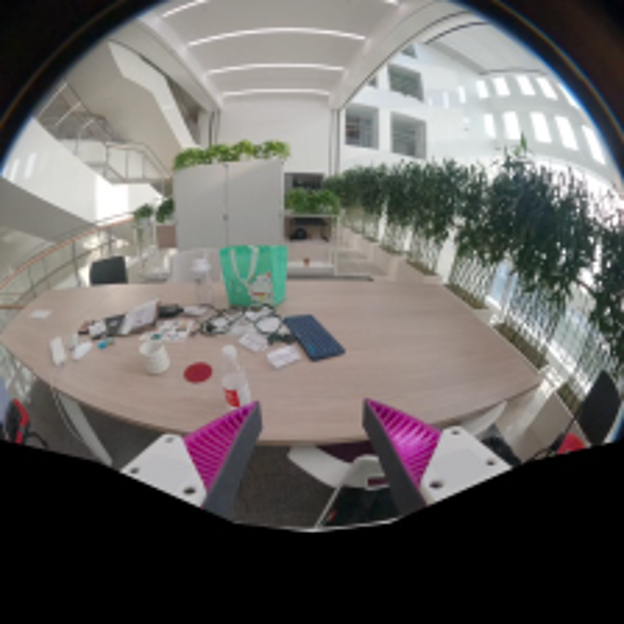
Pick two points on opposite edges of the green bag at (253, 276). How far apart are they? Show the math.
Actual span ≈ 23.4 cm
Opposite edges: (253, 246), (253, 302)
Span in pixels = 302 − 246 = 56 px
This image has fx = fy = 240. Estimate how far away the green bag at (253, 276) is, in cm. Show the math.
Distance = focal length × actual span / span in pixels = 240 × 23.4 / 56 = 100.3 cm
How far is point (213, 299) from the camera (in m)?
1.101
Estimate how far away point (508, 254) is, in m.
1.572
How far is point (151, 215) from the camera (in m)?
2.843
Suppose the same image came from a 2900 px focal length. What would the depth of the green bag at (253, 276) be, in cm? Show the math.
Distance = focal length × actual span / span in pixels = 2900 × 23.4 / 56 = 1211.8 cm
